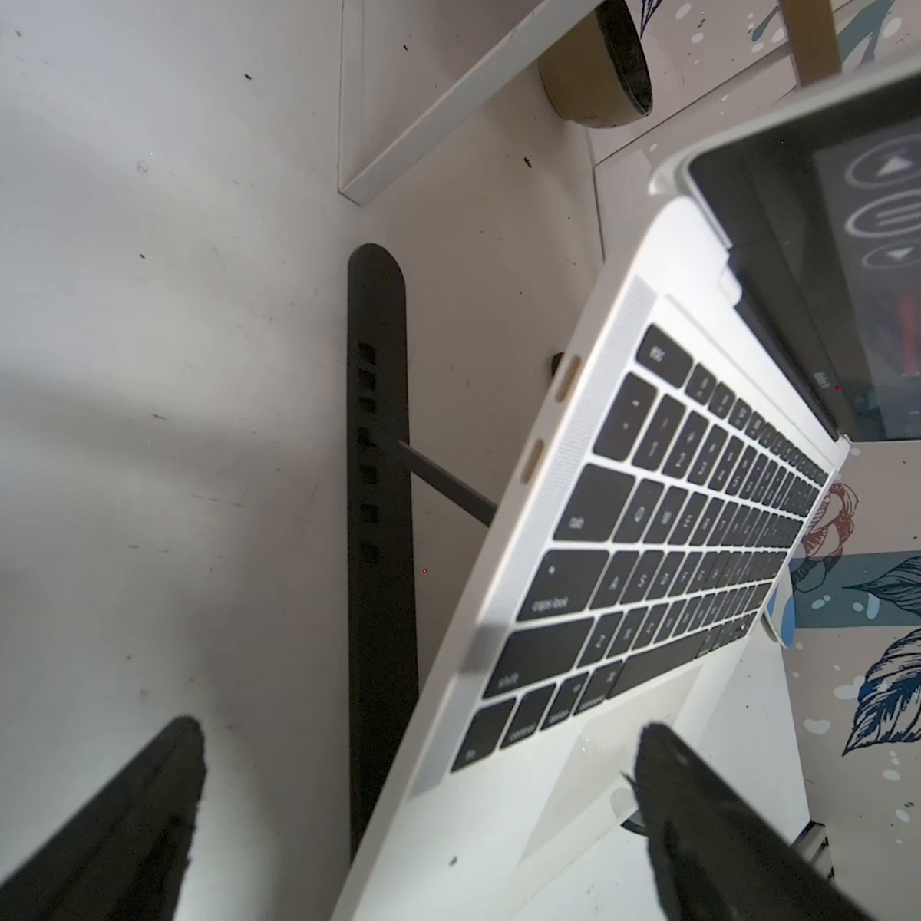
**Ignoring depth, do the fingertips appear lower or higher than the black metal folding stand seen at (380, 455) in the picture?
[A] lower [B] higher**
[A]

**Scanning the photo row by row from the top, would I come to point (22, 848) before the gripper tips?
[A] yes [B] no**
[B]

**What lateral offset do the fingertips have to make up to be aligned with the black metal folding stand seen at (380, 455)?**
0.7 inches left

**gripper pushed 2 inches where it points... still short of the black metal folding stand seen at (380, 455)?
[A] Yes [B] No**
[A]

